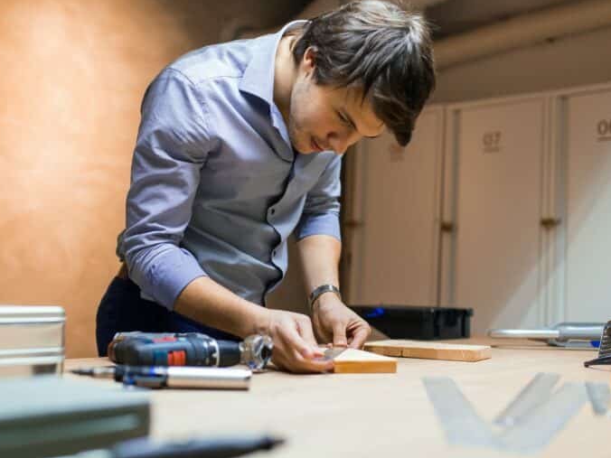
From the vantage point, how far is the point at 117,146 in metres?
4.08

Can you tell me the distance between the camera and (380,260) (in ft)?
14.9

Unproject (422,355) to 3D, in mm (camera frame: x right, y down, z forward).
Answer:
(209, 227, 1427)

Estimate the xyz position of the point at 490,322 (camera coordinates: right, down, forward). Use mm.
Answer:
(942, 477, 4101)

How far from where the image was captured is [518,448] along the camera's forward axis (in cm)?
60

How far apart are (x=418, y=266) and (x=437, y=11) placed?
1.72 metres

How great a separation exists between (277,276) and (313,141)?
1.08 feet

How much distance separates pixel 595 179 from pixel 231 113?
2.75 m

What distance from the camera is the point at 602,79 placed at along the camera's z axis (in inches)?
170

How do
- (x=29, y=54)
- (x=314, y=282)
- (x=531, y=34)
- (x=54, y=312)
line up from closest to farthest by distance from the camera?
(x=54, y=312) → (x=314, y=282) → (x=29, y=54) → (x=531, y=34)

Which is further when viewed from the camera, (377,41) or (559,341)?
(559,341)

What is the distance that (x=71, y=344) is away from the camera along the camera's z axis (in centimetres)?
385

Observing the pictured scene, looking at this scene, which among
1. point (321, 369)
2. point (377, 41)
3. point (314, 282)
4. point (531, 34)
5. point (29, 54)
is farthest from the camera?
point (531, 34)

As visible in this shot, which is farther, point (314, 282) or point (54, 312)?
point (314, 282)

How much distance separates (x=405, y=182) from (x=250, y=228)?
2935 mm

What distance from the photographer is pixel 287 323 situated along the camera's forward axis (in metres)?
1.15

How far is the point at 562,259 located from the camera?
3880 mm

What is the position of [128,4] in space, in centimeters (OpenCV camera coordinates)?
(-94, -120, 413)

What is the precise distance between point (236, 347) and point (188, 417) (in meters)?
0.41

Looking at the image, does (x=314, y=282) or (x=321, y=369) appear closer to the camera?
(x=321, y=369)

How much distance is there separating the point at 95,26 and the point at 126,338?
10.7 feet

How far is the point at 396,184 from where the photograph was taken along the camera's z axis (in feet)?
14.8

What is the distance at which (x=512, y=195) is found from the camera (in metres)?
4.09
